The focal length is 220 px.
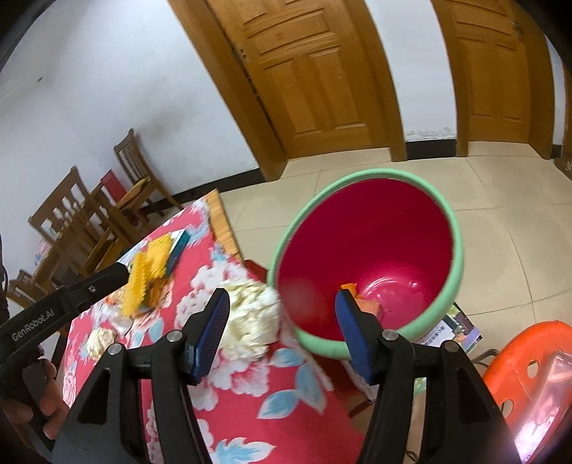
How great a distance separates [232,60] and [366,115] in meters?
0.960

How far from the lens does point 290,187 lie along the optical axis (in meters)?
1.415

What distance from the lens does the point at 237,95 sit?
45.36 inches

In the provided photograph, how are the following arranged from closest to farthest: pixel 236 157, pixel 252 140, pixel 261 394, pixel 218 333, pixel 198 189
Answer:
pixel 218 333
pixel 261 394
pixel 252 140
pixel 236 157
pixel 198 189

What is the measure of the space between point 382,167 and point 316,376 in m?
1.296

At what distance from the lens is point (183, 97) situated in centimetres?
117.7

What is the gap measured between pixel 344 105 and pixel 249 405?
5.005ft

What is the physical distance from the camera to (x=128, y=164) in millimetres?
1610

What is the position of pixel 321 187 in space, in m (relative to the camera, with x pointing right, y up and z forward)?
(0.226, 0.292, 1.280)

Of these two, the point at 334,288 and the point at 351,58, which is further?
the point at 351,58

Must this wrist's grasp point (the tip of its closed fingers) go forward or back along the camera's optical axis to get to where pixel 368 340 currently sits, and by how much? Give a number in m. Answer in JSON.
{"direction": "back", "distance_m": 0.056}

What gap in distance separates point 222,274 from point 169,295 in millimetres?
95

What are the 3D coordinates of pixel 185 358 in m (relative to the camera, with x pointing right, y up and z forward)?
(-0.036, -0.044, 0.065)

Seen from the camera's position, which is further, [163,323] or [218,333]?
[163,323]

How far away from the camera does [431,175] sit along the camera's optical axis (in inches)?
38.84

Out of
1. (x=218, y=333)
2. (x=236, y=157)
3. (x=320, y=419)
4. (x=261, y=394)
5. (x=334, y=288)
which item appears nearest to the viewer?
(x=218, y=333)

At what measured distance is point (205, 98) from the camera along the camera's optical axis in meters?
1.165

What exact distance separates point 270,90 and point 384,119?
79.1 centimetres

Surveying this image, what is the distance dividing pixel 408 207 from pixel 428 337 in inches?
9.89

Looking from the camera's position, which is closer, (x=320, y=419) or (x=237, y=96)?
(x=320, y=419)

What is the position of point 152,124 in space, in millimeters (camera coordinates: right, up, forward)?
(-1056, 907, 1365)

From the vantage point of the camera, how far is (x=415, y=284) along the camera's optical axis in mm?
383

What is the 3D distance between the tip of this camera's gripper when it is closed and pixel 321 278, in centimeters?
27.2

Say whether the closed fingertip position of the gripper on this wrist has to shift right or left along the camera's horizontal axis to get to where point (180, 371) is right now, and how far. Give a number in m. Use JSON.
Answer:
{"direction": "left", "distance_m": 0.036}

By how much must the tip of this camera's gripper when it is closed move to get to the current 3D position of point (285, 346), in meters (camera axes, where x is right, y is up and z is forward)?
(0.000, -0.058, 0.043)

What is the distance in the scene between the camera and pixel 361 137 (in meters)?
1.343

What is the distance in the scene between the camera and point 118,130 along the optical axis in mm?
1438
